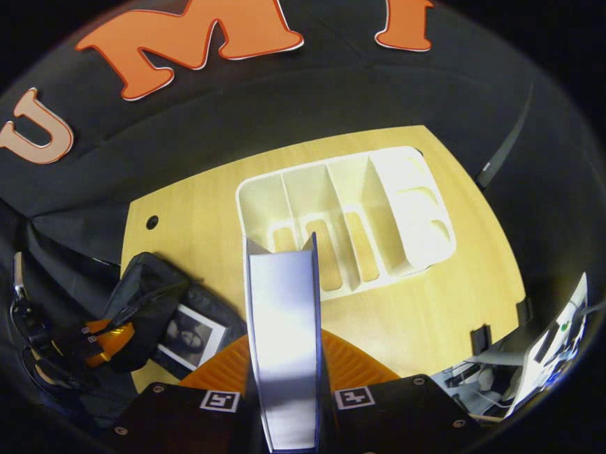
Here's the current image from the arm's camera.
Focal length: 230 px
Prompt: Length of the straight line joining the thin book @ x=282, y=332 and the table @ x=426, y=311? Give it in cm. A rough figure will do. Say it as you would aloud.
Response: forty-four centimetres

Prompt: Length of the straight line joining pixel x=163, y=117 and pixel x=207, y=346? Give it in cm. A rough figure will do. Say it as you would aloud.
Response: fifty-nine centimetres

Prompt: Length of the straight line joining pixel x=239, y=246 and pixel x=219, y=159? Give it in cm. A rough figure will do. Say it as you would aloud.
Response: thirty-one centimetres

Prompt: Length of the straight line joining pixel x=295, y=408 and pixel x=147, y=140? Give it in cm. A rough figure will do. Say it as you would aloud.
Response: sixty-two centimetres

Prompt: what depth is the table @ x=426, y=311 at
Give it in cm. A rough figure will do. Say it as you would aloud.
Response: forty centimetres

